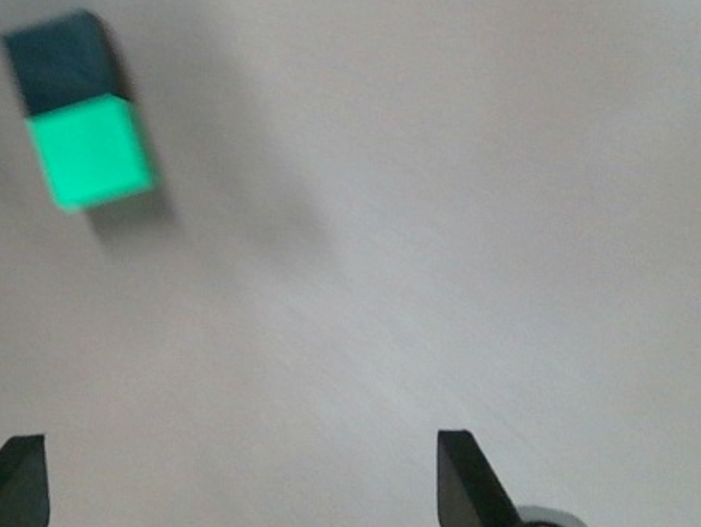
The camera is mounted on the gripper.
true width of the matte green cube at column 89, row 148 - 3.7 centimetres
